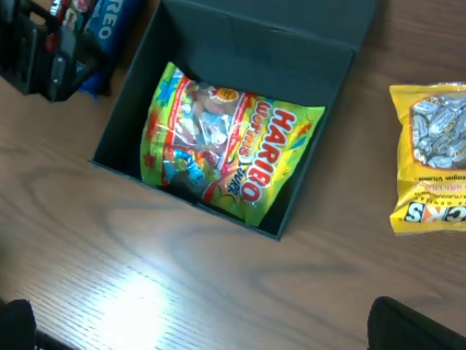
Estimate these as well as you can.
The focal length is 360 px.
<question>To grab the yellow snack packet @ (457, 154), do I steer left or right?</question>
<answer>right</answer>
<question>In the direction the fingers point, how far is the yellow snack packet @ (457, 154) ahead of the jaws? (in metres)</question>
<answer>0.234</answer>
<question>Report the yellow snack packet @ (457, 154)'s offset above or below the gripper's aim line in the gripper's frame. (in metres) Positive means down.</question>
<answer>0.026</answer>
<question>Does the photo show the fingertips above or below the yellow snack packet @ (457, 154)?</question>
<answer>below</answer>
